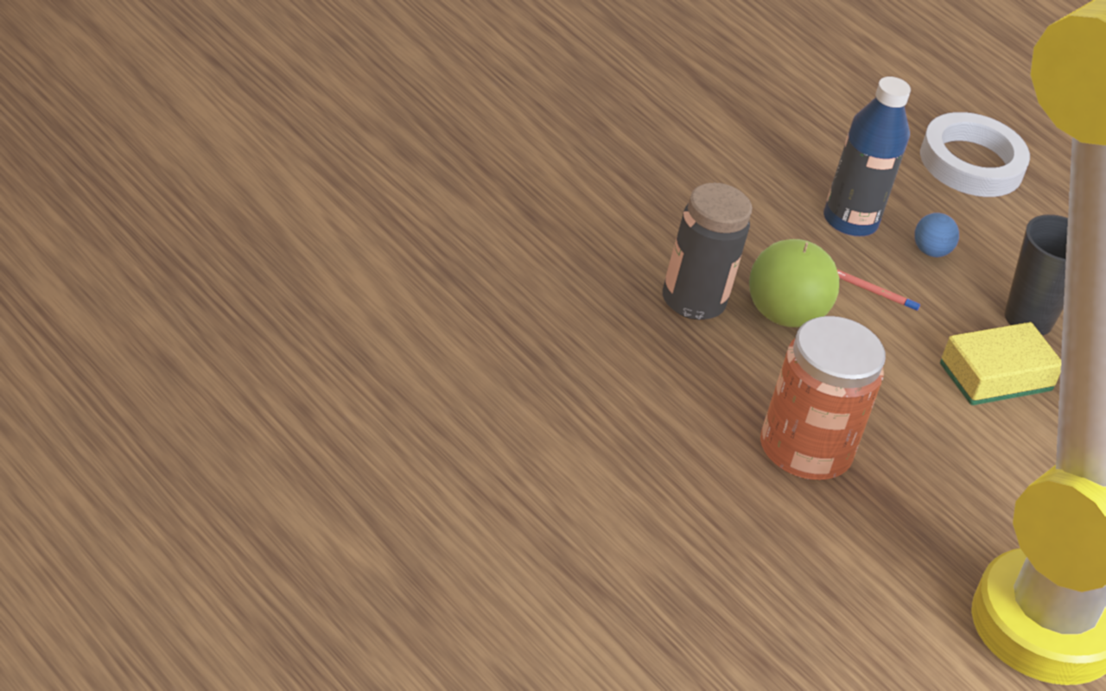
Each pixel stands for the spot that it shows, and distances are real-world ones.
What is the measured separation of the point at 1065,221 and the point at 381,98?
67.1 centimetres

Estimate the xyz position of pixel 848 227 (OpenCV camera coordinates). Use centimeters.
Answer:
(28.7, -11.4, 233.6)

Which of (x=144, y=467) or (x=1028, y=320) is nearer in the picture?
(x=144, y=467)

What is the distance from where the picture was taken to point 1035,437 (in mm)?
2168

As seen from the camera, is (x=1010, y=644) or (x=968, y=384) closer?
(x=1010, y=644)

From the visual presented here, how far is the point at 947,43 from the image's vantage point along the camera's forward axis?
2628 millimetres

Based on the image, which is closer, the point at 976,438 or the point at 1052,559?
the point at 1052,559

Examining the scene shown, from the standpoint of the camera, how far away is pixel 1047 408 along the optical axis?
2.20 meters

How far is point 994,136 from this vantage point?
2482mm

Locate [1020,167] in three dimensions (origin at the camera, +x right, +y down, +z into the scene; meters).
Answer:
(0.471, -0.179, 2.434)

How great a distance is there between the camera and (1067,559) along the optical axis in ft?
6.14

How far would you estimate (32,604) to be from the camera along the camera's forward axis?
182.2 cm

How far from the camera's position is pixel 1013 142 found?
97.12 inches

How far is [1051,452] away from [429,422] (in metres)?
0.56

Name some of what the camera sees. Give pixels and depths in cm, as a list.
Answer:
- sponge [1001,364]: 218.1 cm
- ball [937,235]: 230.9 cm

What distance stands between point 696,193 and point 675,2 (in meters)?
0.50

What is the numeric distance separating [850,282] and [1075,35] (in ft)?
2.09

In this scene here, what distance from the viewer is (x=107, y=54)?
2347 mm
